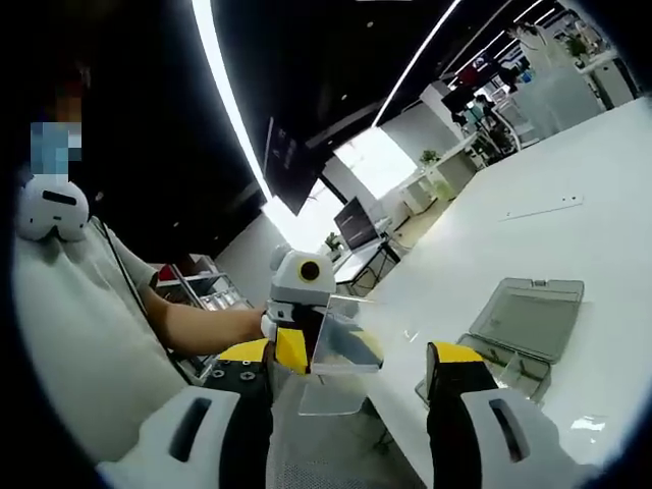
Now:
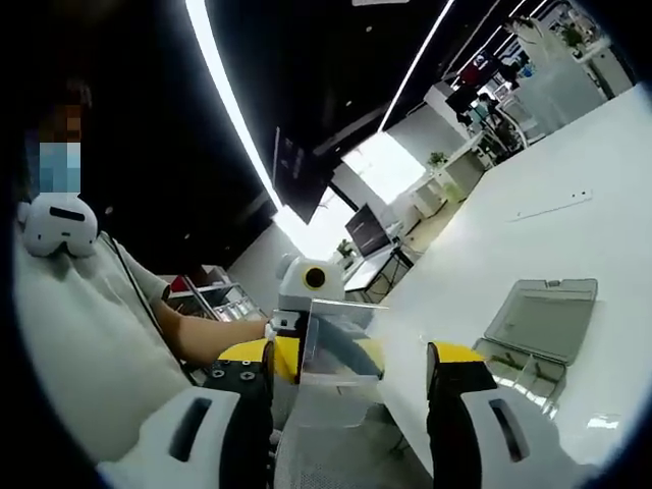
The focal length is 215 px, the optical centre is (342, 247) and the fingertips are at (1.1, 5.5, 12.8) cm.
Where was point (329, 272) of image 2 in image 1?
[323, 266]
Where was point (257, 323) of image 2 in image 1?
[244, 313]
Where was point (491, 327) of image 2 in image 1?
[476, 323]
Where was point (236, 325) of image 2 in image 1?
[223, 314]
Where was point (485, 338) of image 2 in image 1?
[470, 334]
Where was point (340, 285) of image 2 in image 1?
[332, 279]
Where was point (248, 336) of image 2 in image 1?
[235, 326]
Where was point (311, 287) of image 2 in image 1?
[305, 280]
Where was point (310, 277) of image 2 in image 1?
[304, 270]
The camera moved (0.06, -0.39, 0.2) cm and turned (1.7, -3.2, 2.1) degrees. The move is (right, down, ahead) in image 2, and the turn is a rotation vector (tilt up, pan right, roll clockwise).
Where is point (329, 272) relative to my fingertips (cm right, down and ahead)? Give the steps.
In image 1: (323, 266)
Lens distortion: small
Without the rotation = (323, 266) rotated by (-1.7, 3.2, -2.1) degrees = (336, 273)
Shift in x = 336 − 329 = 7 px, too small to triangulate
Estimated depth ≈ 24.2 cm
Right of the camera = (x − centre x) × depth ÷ focal length = (329 − 342) × 24.2 ÷ 215 = -1.5 cm
Down from the camera = (y − centre y) × depth ÷ focal length = (272 − 247) × 24.2 ÷ 215 = 2.8 cm
From the fingertips = (right, down, depth) − fingertips = (-1.5, 2.8, 24.2) − (1.1, 5.5, 12.8) = (-2.6, -2.7, 11.4) cm
Between the fingers? no
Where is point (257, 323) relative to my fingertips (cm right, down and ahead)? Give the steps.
In image 1: (244, 313)
Lens distortion: too large to triangulate
Estimated depth ≈ 30.1 cm
Right of the camera ≈ -13.4 cm
Down from the camera ≈ 11.9 cm
From the fingertips = (right, down, depth) − fingertips = (-13.4, 11.9, 30.1) − (1.1, 5.5, 12.8) = (-14.5, 6.4, 17.3) cm
Between the fingers? no
